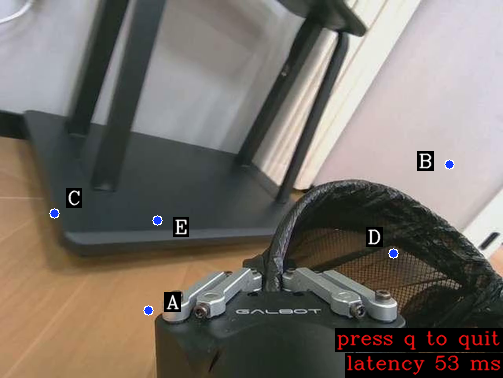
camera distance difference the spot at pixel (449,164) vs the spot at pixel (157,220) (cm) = 51
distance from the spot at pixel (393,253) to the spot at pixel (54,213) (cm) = 46
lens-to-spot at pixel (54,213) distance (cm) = 46
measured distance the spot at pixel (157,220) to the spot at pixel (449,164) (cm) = 101
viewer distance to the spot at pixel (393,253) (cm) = 29
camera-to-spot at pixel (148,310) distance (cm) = 49
